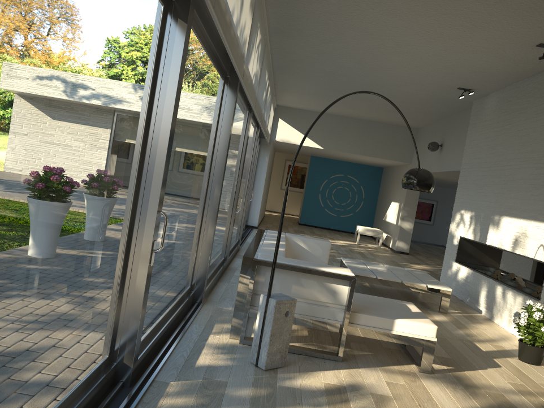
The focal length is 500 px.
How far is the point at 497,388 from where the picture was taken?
3741mm

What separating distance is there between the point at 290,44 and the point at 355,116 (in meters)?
5.52

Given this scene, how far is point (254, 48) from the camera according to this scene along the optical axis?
201 inches

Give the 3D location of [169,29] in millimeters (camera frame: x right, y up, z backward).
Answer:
(-549, 937, -2677)

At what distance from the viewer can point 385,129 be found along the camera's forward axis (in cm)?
1211

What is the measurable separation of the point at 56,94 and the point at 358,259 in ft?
28.5

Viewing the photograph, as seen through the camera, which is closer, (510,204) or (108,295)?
(108,295)

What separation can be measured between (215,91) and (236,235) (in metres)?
3.91

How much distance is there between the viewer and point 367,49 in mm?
6246

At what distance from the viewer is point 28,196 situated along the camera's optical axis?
157cm

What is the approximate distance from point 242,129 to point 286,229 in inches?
301

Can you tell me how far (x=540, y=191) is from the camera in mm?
5517

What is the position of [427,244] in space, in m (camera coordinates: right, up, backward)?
(5.12, -1.35, -16.50)

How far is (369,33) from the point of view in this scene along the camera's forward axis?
5609mm

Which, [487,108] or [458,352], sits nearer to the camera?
[458,352]

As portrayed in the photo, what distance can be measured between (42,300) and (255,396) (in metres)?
1.52

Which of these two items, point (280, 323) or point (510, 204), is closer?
point (280, 323)

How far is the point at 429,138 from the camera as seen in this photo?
431 inches

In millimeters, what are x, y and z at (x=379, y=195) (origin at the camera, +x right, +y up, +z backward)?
(3316, 272, -15531)

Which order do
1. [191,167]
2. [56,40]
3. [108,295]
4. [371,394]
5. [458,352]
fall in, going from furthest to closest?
[458,352] → [191,167] → [371,394] → [108,295] → [56,40]

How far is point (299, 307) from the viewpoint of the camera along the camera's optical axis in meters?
3.81

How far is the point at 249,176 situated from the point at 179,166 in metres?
5.02

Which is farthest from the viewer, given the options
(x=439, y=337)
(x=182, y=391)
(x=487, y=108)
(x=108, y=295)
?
(x=487, y=108)
